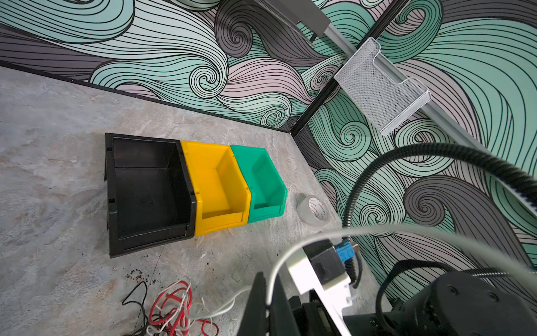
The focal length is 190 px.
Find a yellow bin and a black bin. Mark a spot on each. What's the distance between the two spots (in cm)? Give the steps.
Yellow bin: pixel (219, 183), depth ≈ 48.4 cm
Black bin: pixel (152, 197), depth ≈ 37.0 cm
Offset in the image plane ≈ 10.6 cm
Depth offset = 48.4 - 37.0 = 11.4 cm
Straight-line distance = √(offset in the image plane² + depth offset²) = √(10.6² + 11.4²) = 15.6 cm
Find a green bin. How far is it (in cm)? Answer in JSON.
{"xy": [258, 169], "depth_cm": 56.3}
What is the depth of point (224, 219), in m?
0.39
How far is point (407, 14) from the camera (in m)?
0.62
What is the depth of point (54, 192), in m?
0.30
